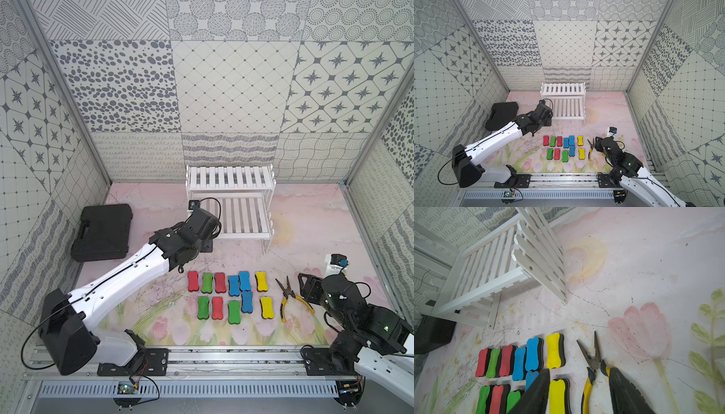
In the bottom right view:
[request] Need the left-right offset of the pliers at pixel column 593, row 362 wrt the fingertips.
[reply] Around 2.8 cm right.
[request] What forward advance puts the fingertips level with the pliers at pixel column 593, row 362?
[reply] Roughly 9.6 cm ahead of the tips.
